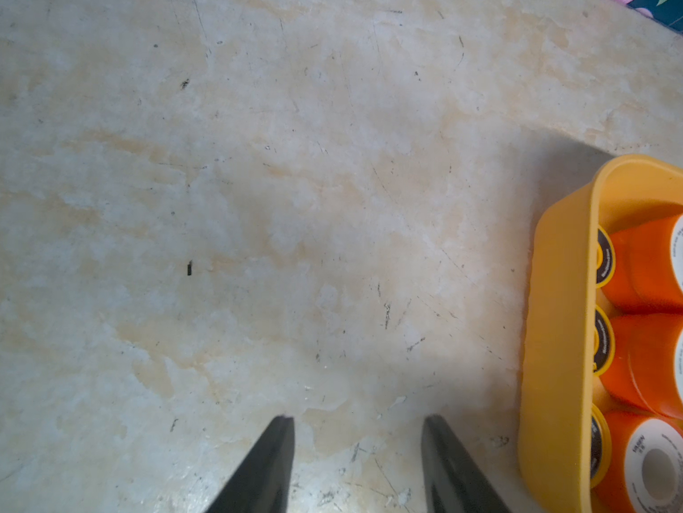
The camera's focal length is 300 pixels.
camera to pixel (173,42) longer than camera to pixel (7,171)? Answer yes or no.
Yes.
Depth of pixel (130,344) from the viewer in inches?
7.5
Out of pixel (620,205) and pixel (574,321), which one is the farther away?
pixel (620,205)
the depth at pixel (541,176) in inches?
10.1
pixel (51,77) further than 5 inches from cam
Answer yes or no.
Yes.
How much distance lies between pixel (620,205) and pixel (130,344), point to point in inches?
14.5
